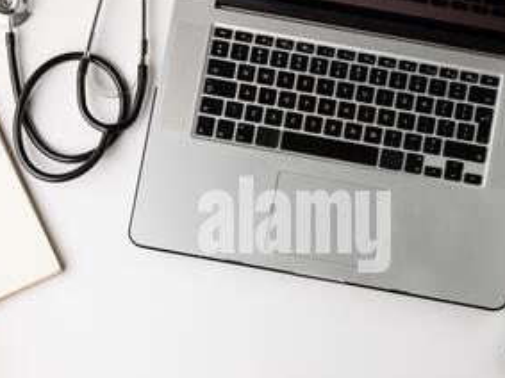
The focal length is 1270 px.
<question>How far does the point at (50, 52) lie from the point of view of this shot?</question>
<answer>1196 millimetres</answer>
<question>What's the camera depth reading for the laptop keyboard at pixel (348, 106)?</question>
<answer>1155 millimetres</answer>
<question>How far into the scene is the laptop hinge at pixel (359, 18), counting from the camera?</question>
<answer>1152 millimetres</answer>
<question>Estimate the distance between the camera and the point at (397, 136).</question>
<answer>1152 millimetres</answer>
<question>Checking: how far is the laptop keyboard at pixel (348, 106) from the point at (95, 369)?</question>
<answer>337 millimetres</answer>
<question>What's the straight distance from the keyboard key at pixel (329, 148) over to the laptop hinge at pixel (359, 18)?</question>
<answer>121 millimetres</answer>
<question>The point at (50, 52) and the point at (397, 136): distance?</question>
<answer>336 millimetres</answer>
